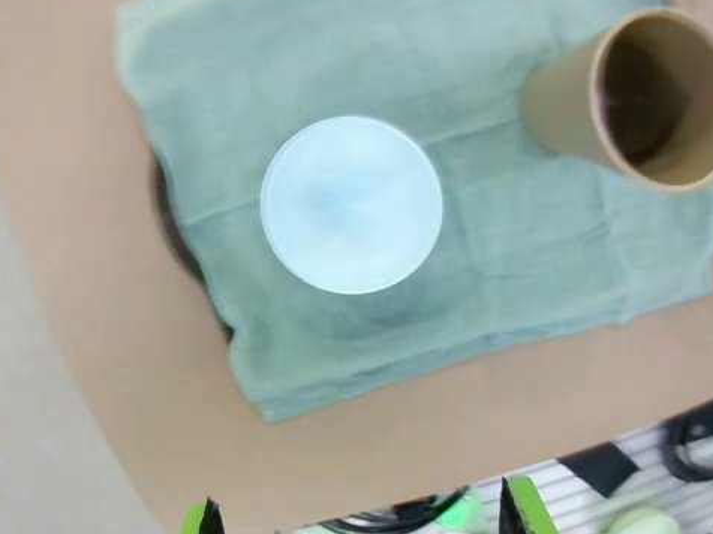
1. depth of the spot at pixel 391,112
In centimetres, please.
37.5cm
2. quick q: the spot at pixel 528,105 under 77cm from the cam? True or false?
true
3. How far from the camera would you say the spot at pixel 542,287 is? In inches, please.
16.3in
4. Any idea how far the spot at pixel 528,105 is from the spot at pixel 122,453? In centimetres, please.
44.8cm
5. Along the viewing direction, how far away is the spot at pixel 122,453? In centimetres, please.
44.8cm
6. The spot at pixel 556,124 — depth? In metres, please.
0.297m
